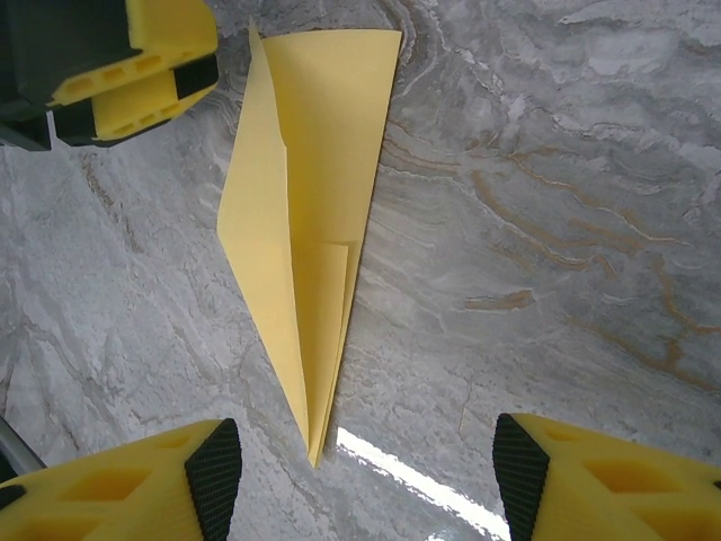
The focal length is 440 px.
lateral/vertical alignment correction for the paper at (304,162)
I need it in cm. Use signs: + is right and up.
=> (-2.8, 2.9)
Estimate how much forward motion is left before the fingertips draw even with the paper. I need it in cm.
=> 14.2
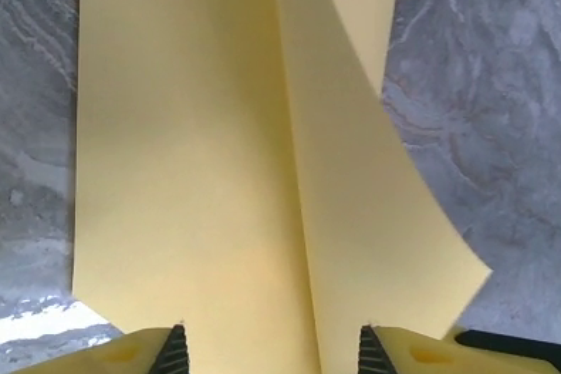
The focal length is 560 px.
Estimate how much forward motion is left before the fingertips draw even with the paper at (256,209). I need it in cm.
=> 5.7
